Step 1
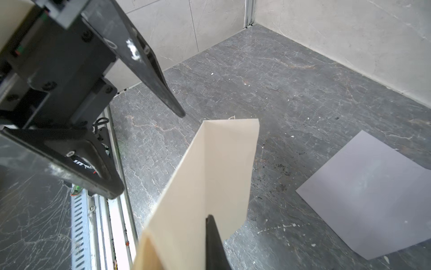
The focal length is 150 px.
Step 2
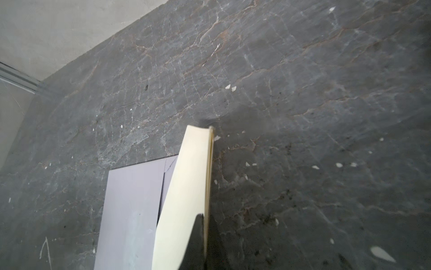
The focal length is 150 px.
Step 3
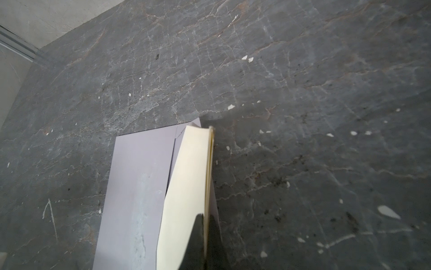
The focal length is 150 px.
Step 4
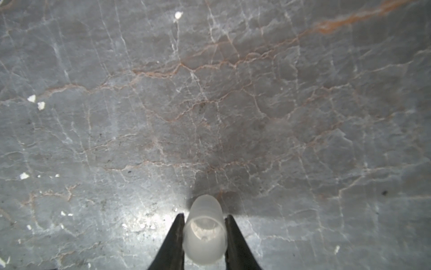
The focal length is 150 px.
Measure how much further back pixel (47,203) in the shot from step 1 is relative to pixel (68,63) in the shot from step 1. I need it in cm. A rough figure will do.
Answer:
around 28cm
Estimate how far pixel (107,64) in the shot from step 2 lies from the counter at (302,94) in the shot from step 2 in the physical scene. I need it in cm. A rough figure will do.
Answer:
around 35cm
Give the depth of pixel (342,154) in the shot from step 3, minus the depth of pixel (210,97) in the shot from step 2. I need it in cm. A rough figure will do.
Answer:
-6cm
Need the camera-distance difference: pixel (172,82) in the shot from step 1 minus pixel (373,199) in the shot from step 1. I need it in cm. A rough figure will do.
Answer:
around 28cm
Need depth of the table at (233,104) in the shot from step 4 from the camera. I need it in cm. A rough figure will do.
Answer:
around 9cm
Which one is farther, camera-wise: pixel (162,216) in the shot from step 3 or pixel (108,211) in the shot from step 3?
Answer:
pixel (108,211) in the shot from step 3
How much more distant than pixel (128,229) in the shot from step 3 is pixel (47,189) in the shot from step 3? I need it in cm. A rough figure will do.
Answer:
around 8cm
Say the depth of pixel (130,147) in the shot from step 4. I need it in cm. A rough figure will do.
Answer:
around 10cm
